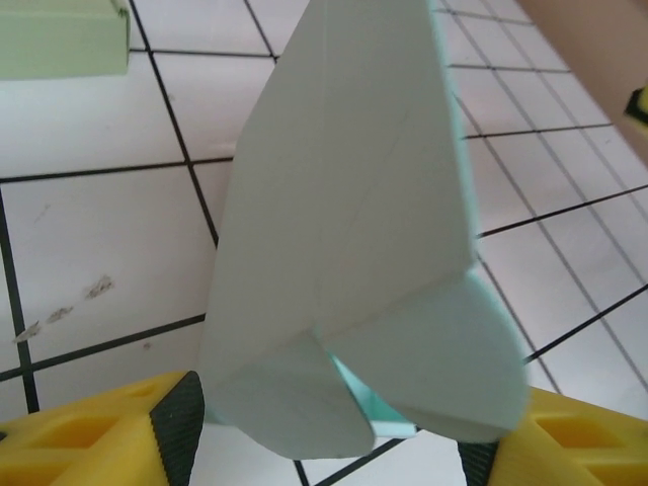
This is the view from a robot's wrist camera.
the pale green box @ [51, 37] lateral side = Left.
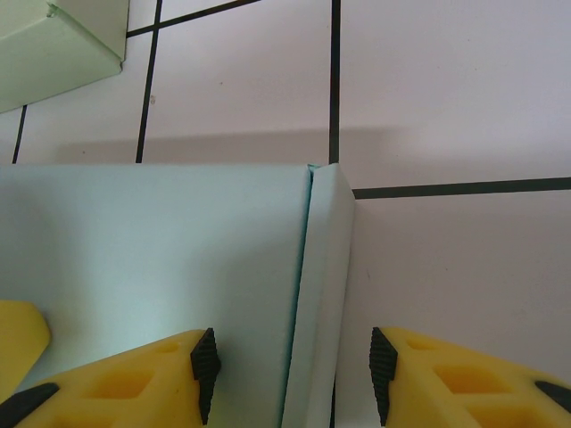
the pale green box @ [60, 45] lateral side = Left.
